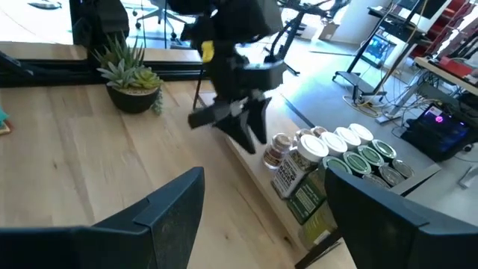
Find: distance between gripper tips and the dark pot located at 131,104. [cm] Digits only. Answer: 44.0
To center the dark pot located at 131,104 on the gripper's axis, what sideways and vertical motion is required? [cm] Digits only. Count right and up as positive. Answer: -23.3, -5.4
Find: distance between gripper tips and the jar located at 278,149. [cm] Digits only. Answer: 33.2
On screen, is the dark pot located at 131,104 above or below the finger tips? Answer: above
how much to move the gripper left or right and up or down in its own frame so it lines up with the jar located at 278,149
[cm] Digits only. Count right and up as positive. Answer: 4.9, -12.1
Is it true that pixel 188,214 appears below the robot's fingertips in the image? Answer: yes
